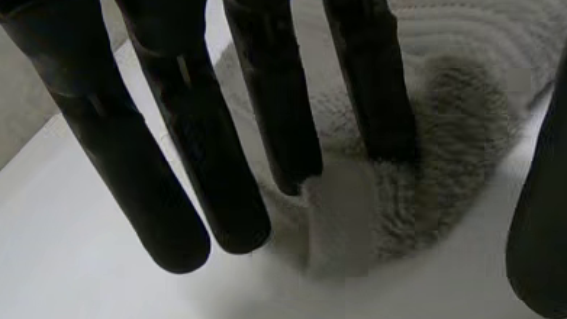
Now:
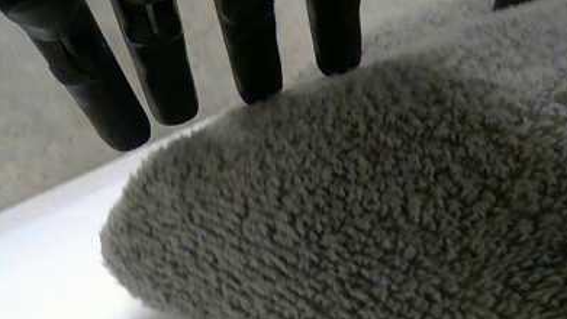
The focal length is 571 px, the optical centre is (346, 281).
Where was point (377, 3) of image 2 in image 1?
out of view
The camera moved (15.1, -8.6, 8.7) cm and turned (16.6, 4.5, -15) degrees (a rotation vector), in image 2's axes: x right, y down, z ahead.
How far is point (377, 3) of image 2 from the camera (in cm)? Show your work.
Same point in image 1: out of view, so can't triangulate
Estimated depth ~ 72.2 cm
